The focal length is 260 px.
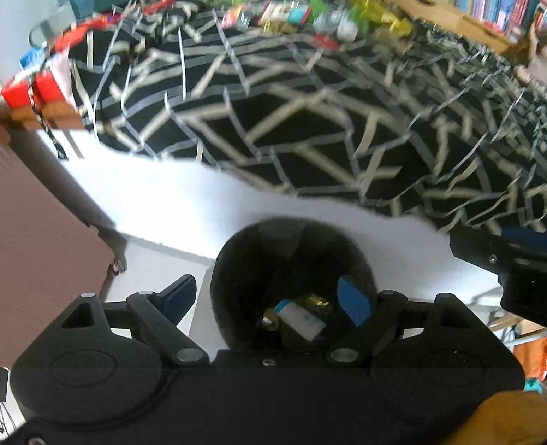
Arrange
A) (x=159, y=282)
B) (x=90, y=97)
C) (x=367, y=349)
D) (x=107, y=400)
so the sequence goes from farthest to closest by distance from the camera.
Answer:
(x=159, y=282) > (x=90, y=97) > (x=367, y=349) > (x=107, y=400)

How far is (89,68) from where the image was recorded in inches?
9.88

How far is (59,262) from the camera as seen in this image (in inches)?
21.20

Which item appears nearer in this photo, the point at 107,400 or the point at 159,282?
the point at 107,400

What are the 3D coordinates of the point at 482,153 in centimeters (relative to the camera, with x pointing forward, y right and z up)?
(23.4, 25.1, 8.0)

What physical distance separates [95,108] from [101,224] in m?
0.70

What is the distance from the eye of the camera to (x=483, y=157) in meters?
0.23

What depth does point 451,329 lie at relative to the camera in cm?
6.2

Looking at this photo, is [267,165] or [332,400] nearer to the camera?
[332,400]

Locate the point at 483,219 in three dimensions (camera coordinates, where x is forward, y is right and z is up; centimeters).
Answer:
(29.1, 30.3, 0.1)

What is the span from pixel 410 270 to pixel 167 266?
0.74m

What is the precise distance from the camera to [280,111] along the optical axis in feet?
0.82

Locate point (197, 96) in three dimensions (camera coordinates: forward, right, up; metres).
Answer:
(0.258, -0.083, 0.138)

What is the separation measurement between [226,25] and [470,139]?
0.41m

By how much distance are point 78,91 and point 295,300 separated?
0.60 meters

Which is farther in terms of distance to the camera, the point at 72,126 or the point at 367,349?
the point at 72,126

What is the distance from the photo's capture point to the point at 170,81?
0.899ft

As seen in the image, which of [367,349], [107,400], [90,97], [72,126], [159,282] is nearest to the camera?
[107,400]

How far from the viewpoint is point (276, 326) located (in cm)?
58.4

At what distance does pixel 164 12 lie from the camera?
13.35 inches

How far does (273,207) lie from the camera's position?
476 mm

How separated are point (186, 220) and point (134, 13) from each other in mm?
478

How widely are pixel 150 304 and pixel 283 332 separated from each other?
0.55 meters
